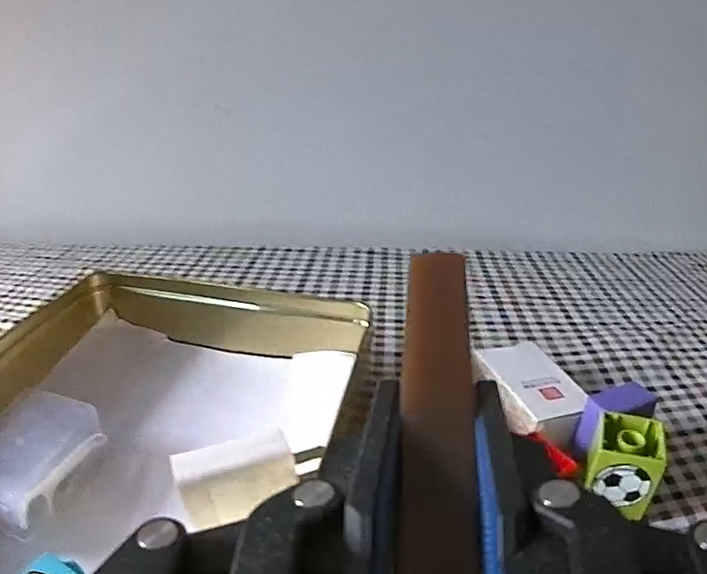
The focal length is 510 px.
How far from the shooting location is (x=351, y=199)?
50.4cm

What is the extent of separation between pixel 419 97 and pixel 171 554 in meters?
0.46

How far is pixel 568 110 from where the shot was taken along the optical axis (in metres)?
0.46

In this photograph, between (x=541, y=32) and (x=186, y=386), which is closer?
(x=186, y=386)

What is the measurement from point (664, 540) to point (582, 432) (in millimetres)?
173

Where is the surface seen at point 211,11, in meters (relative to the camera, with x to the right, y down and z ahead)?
(-0.148, -0.262, 0.430)

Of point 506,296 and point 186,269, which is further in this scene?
point 186,269

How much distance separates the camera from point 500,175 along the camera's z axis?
1.612ft

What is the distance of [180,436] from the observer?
0.24 metres

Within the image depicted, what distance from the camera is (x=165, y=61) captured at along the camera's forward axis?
44.9 centimetres

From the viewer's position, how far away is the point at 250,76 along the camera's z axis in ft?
1.50

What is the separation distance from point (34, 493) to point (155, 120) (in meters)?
0.40

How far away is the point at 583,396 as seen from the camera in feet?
0.78

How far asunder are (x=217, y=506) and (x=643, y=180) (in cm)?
52.7

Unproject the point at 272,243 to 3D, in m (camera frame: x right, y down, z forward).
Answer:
(-0.084, -0.044, 0.523)

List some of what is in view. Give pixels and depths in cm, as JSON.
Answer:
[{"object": "green football brick", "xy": [626, 462], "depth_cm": 17.7}, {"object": "purple block", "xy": [614, 408], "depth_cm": 20.9}, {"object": "gold tin", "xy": [251, 312], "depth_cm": 30.0}, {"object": "translucent block", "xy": [26, 452], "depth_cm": 18.2}, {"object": "brown comb", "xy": [436, 416], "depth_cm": 10.3}, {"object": "white box", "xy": [535, 387], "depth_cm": 24.9}]

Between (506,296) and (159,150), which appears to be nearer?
(506,296)

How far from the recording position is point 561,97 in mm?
457
